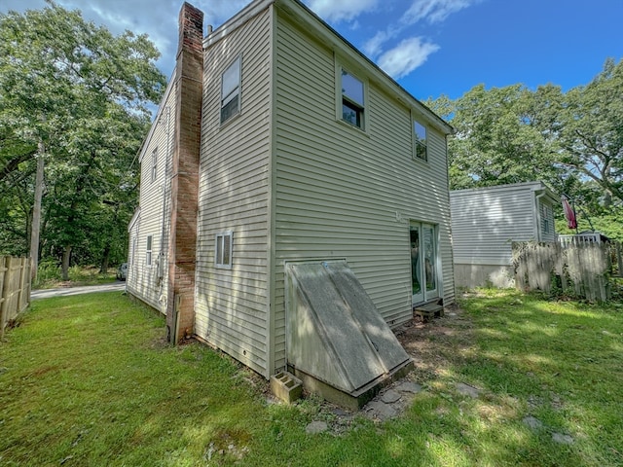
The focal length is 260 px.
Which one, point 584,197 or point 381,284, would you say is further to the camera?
point 584,197

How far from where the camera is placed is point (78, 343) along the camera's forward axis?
5492 millimetres

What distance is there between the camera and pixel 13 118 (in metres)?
12.3

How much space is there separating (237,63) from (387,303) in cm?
598

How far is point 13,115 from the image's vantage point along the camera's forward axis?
40.5 ft

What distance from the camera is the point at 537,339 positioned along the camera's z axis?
5301mm

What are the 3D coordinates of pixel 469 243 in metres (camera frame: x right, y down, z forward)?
(7.95, 0.51, 13.03)

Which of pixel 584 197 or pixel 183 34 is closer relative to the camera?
pixel 183 34

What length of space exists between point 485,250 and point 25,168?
1081 inches

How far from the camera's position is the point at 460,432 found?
272 centimetres

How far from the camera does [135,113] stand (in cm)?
1938

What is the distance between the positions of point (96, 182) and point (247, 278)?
787 inches

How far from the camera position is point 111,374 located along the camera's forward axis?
4180 millimetres

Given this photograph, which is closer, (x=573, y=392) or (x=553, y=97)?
(x=573, y=392)

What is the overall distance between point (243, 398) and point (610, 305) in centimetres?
1045

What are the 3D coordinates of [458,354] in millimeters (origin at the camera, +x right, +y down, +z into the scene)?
(2658, 2184, 4672)

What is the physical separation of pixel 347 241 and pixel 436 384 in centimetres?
268

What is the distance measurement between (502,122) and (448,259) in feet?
53.4

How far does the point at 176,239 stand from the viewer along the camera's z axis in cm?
573

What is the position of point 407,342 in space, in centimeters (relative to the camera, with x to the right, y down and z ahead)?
(198, 226, 535)

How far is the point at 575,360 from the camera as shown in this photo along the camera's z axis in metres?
4.30

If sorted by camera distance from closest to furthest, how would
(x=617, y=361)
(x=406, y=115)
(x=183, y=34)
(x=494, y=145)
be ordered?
1. (x=617, y=361)
2. (x=183, y=34)
3. (x=406, y=115)
4. (x=494, y=145)

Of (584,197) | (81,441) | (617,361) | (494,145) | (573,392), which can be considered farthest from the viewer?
(584,197)
